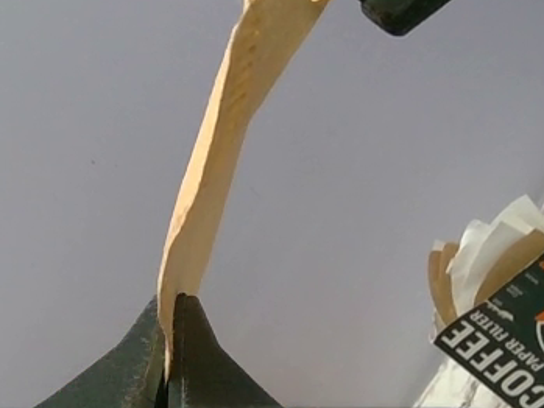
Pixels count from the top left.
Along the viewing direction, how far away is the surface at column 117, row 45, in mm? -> 704 mm
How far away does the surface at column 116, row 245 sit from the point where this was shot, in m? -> 0.680 m
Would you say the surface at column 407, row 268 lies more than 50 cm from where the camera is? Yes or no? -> yes
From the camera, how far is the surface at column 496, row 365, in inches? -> 22.1 in
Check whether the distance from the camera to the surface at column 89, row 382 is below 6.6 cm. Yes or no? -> no
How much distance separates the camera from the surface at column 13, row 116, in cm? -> 65.8 cm
